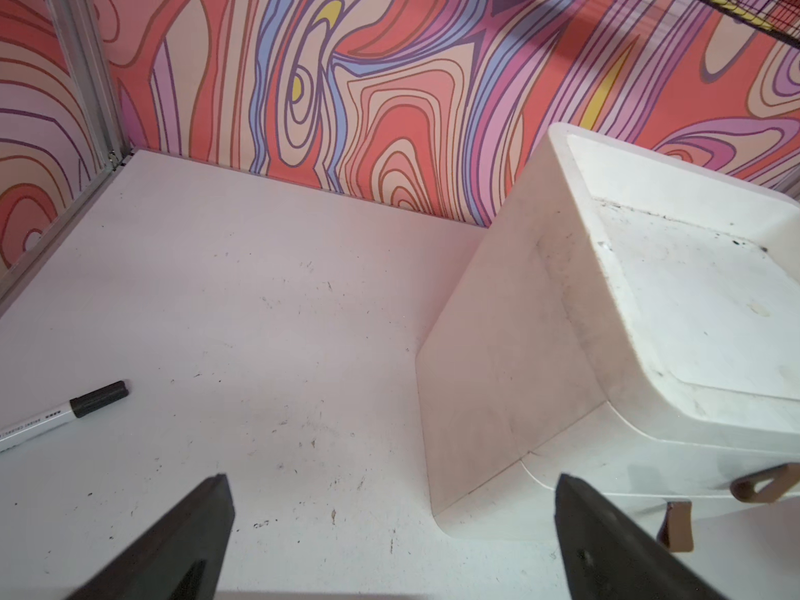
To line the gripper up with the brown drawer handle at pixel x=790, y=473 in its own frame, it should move 22.2 cm to the right and 7.7 cm down.
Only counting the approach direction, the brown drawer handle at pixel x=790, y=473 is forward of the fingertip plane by 6.8 cm.
